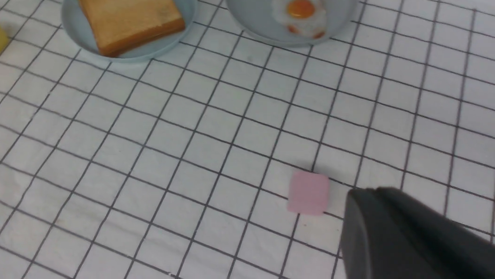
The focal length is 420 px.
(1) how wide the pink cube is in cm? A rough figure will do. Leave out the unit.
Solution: 4
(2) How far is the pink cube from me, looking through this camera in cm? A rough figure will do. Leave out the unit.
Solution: 44
